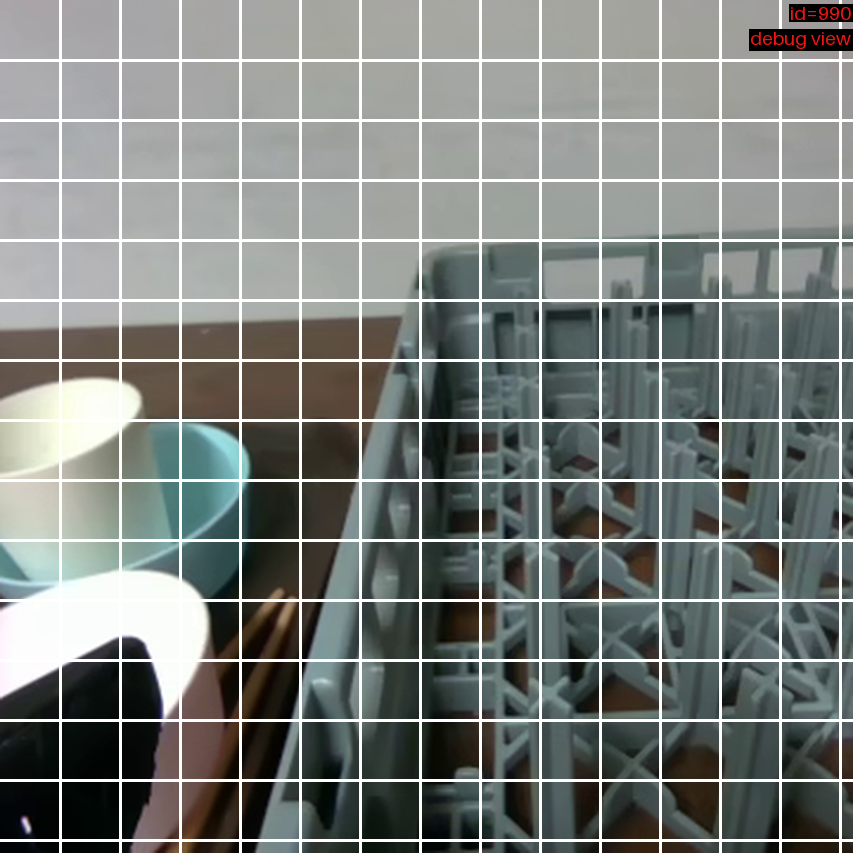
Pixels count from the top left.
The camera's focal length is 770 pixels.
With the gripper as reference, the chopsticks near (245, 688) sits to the left.
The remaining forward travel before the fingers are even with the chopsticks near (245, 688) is 15.4 cm.
